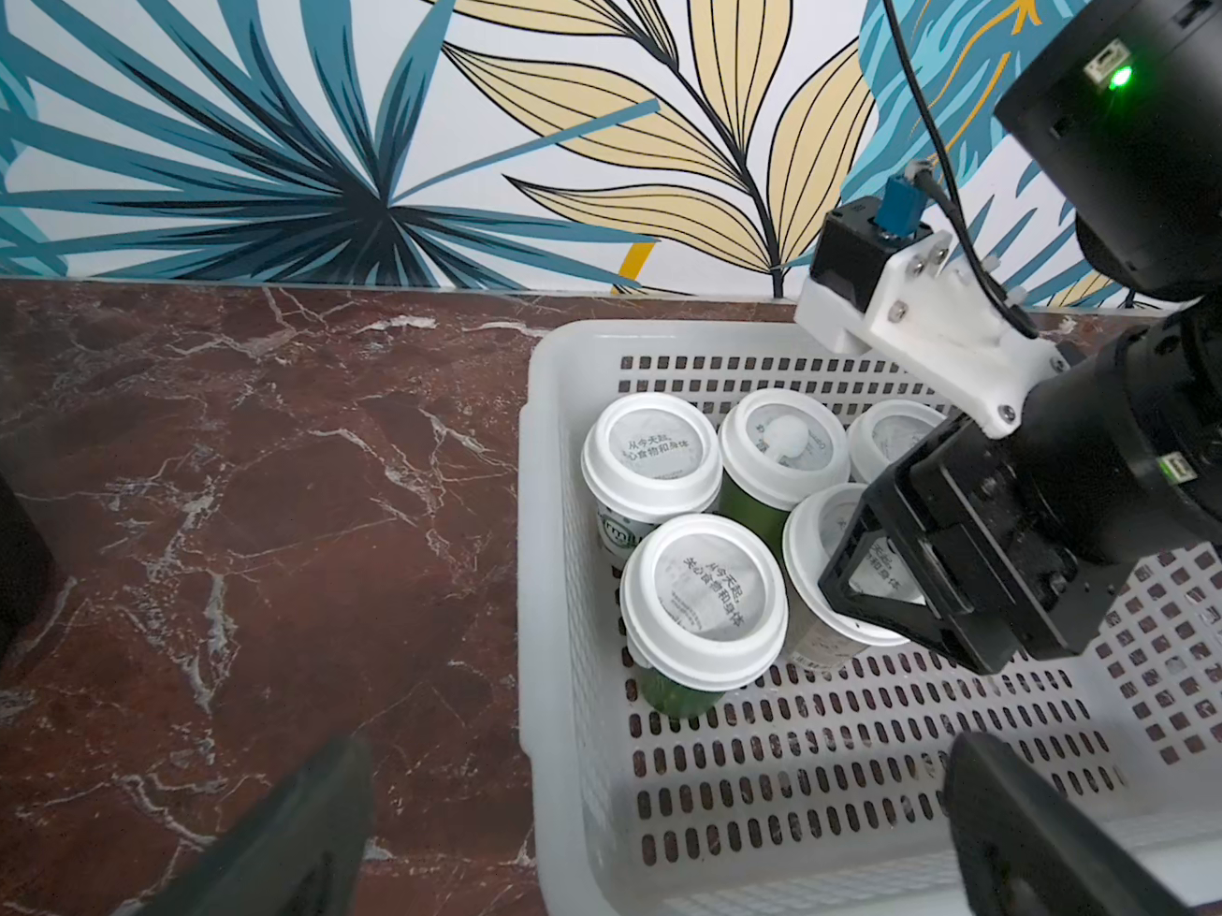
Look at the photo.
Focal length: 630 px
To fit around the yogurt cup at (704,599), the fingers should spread 2.7 inches.
